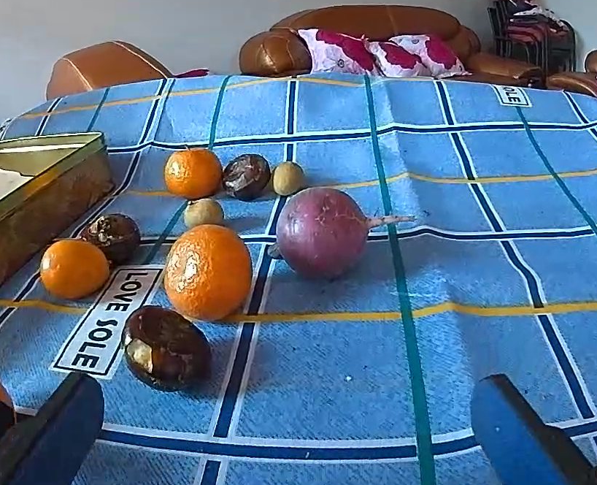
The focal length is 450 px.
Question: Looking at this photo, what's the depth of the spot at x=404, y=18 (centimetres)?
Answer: roughly 293.6 centimetres

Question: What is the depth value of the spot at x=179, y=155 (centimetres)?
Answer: roughly 34.3 centimetres

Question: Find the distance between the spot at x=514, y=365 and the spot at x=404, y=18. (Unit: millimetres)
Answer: roughly 3303 millimetres

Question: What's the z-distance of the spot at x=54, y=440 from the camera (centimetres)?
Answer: roughly 7.8 centimetres

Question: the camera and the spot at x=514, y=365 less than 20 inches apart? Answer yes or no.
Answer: yes

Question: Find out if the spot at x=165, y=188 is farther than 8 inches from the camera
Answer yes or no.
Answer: yes

